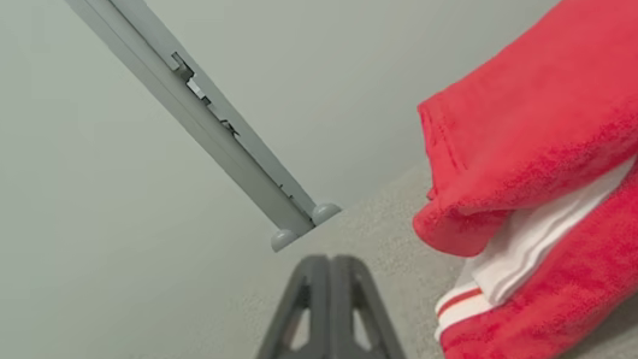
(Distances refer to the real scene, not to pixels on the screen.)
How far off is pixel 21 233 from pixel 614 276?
0.806m

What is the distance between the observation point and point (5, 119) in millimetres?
746

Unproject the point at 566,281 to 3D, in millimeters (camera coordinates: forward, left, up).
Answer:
(209, -89, -37)

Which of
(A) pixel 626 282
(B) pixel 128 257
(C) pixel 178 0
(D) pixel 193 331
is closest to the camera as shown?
(A) pixel 626 282

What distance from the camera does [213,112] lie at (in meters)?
0.739

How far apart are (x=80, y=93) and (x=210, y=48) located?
0.169 meters

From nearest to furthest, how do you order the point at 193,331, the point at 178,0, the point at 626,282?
the point at 626,282, the point at 193,331, the point at 178,0

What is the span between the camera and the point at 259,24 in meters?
0.688

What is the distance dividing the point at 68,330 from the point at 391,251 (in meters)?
0.720

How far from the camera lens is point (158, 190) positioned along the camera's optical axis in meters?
0.786

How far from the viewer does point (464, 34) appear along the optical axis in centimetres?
68.5

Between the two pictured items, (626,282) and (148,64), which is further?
(148,64)

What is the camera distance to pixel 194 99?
2.403 feet

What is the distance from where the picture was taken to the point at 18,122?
2.450 feet

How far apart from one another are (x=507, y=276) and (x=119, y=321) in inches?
30.79

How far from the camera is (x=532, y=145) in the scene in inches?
8.47

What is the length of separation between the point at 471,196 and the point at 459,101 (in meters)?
0.102

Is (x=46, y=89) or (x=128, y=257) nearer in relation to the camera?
(x=46, y=89)

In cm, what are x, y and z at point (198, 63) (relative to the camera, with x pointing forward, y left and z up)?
(71.3, 14.1, 13.4)

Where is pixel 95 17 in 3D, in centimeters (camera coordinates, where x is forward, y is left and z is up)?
(68.8, 24.9, 17.9)

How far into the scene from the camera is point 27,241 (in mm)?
827

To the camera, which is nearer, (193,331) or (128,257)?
(193,331)

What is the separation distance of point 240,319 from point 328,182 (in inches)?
15.41
